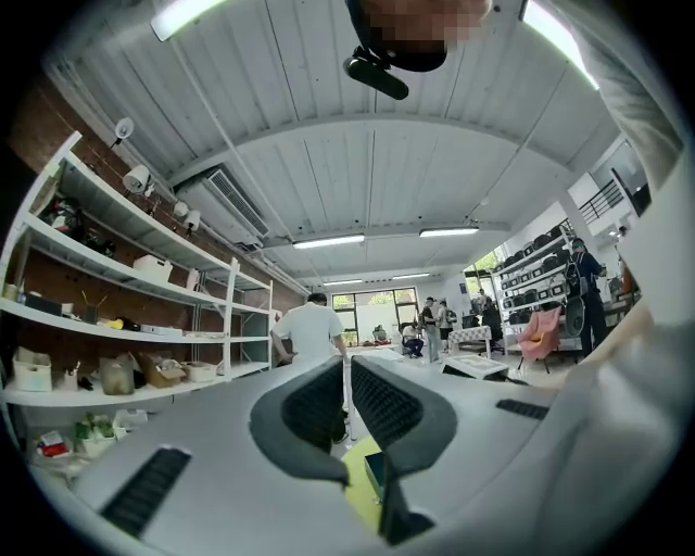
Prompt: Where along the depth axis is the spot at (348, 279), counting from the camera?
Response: ~190.7 inches.

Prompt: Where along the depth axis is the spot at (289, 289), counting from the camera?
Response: ~185.5 inches.

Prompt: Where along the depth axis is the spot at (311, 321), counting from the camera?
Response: ~51.7 inches.

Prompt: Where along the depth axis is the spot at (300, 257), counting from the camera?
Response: ~149.1 inches.

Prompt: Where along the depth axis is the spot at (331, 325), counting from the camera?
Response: ~53.8 inches.

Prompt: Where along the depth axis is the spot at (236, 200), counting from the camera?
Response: ~64.2 inches.

